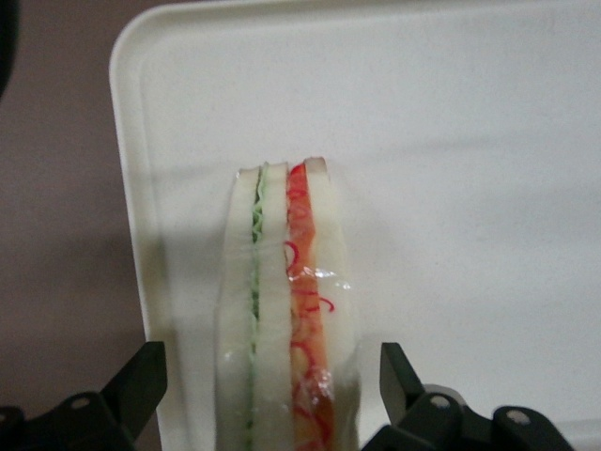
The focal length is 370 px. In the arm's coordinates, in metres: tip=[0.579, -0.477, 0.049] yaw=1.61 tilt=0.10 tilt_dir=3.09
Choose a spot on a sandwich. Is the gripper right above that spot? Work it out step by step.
Sandwich: at (286, 310)
Spot straight below the gripper: (276, 347)
Error right in the image ~ 0.006 m
Error up in the image ~ 0.026 m
Image right, in the arm's axes = (cos(yaw), sin(yaw)) = (cos(1.61), sin(1.61)) = (-0.039, 0.999)
Image up, in the arm's axes = (-sin(yaw), cos(yaw)) = (-0.999, -0.039)
Move = error right * image right + error up * image up = 0.006 * (-0.039, 0.999) + 0.026 * (-0.999, -0.039) = (-0.026, 0.005) m
Goal = tip + move = (0.579, -0.477) + (-0.026, 0.005) = (0.553, -0.472) m
Length of the move = sqrt((-0.026)**2 + 0.005**2) = 0.026 m
Lined up (within 0.02 m)? 0.026 >= 0.02, so no
